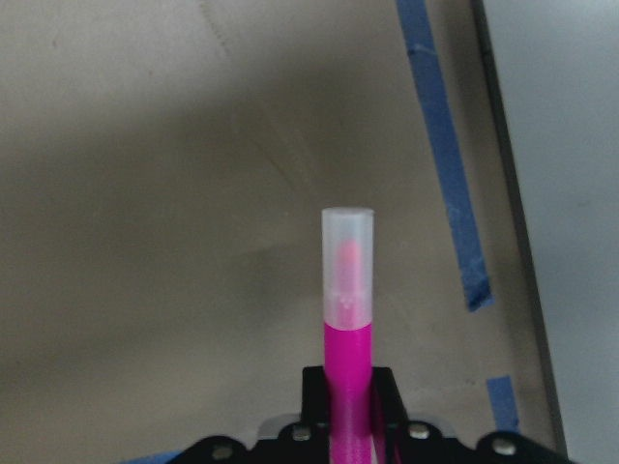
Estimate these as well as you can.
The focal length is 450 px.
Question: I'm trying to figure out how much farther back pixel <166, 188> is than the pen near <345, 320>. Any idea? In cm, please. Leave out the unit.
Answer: 3

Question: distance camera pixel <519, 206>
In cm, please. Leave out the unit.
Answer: 16

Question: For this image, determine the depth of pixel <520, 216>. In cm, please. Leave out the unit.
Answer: 17

